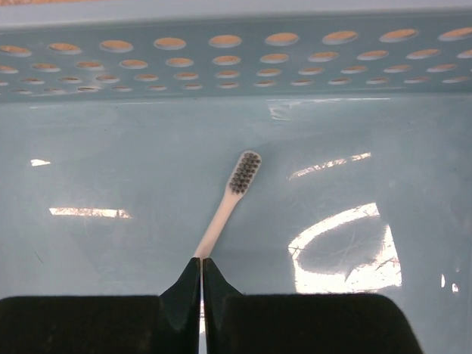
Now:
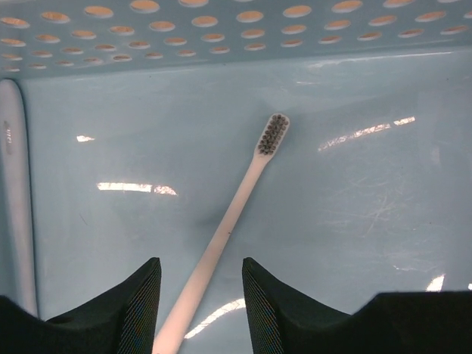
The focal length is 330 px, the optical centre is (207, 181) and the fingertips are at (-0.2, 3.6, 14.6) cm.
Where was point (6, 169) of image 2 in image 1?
out of view
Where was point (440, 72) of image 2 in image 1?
[401, 116]
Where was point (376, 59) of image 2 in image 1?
[344, 100]
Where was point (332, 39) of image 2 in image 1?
[304, 82]
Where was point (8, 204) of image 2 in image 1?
out of view
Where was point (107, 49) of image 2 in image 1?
[72, 81]
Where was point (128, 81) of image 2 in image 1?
[92, 111]
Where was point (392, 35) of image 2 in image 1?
[360, 81]
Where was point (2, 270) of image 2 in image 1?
out of view
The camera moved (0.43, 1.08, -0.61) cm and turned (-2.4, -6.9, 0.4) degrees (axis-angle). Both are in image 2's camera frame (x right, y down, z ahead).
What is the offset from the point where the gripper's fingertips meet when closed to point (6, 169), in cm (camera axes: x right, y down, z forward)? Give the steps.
Same point in image 1: out of view, so can't triangulate
Depth ≈ 18.6 cm
Right of the camera ≈ -11.5 cm
Down from the camera ≈ -0.7 cm
From the fingertips = (right, down, depth) − fingertips = (-11.5, -0.7, 18.6) − (-0.2, 3.6, 14.6) = (-11.3, -4.3, 4.0) cm
Between the fingers? no
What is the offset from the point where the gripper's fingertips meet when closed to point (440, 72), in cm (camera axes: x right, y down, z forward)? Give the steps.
Same point in image 1: (401, 116)
Lens distortion: small
Without the rotation = (401, 116) rotated by (2.4, 6.9, -0.4) degrees = (461, 94)
Disparity in y = 94 − 72 = 22 px
Pixels from centre = 94 − 181 = -87 px
Depth = (focal length × move down − pixels from centre × move ahead) ÷ disparity = (330 × 1.08 − (-87) × (-0.61)) ÷ 22 = (356.4 − 53.07) ÷ 22 = 303.33 ÷ 22 = 13.8 cm
Right of the camera ≈ 9.9 cm
Down from the camera ≈ -4.6 cm
From the fingertips = (right, down, depth) − fingertips = (9.9, -4.6, 13.8) − (-0.2, 3.6, 14.6) = (10.1, -8.2, -0.8) cm
Between the fingers? no
